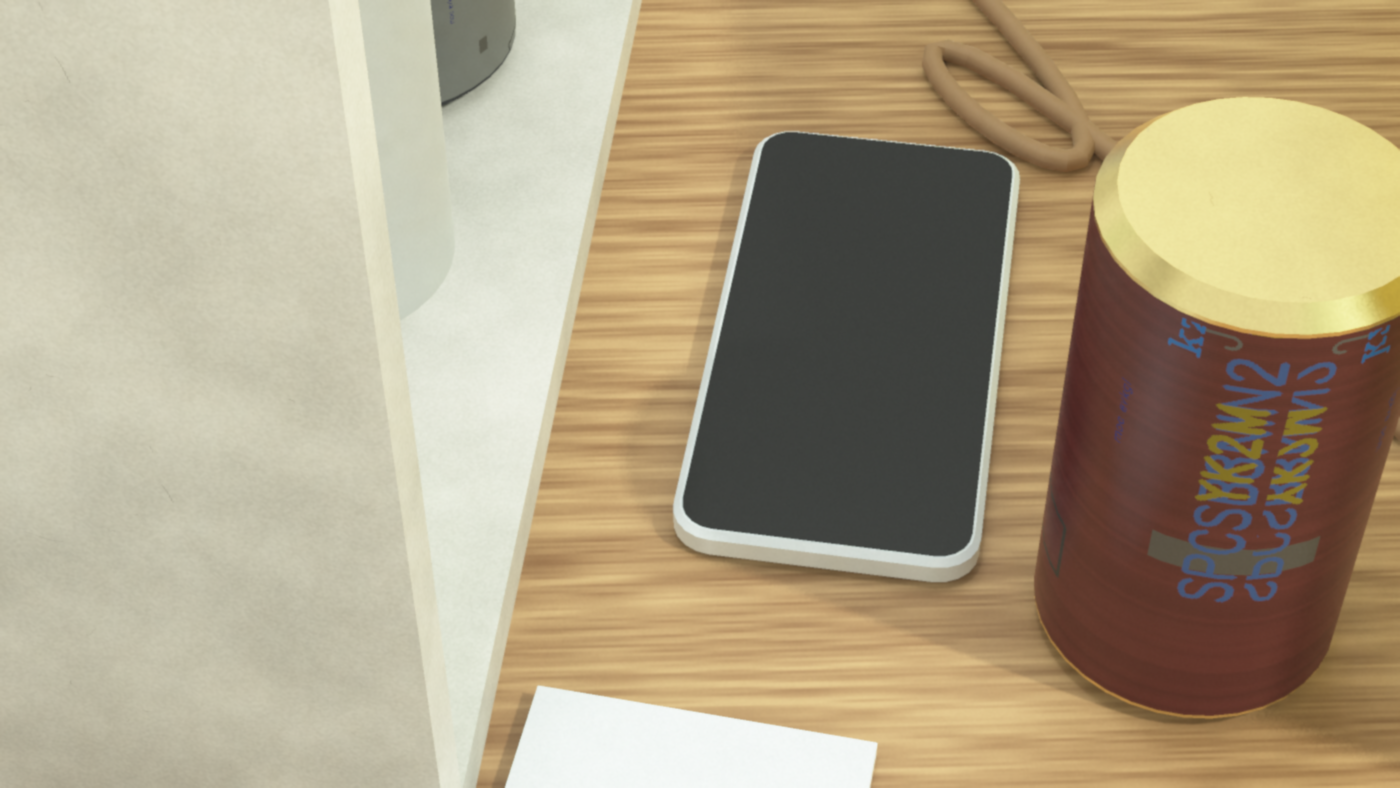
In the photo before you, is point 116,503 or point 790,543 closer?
point 116,503

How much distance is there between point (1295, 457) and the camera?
442 mm

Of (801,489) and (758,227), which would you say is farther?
(758,227)

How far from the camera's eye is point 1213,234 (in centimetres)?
43.1

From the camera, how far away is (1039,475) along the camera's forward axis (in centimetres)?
55.5

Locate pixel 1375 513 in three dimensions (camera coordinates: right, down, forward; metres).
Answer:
(0.156, 0.028, 0.546)

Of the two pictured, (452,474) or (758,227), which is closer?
(452,474)

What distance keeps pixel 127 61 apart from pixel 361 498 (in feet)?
0.30

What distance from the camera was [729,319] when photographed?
0.58 metres

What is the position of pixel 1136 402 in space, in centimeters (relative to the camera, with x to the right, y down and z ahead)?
(8.3, 0.2, 44.7)

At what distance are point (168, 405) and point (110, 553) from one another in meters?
0.04

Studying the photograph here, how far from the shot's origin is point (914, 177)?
0.62 m

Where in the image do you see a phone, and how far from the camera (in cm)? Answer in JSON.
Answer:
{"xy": [854, 360], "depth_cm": 57.0}

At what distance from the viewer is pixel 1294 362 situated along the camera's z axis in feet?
1.39

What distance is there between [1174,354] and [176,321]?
0.593 feet

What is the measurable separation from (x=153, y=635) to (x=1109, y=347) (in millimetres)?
185

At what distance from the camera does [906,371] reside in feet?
1.86

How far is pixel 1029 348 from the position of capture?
1.917 feet
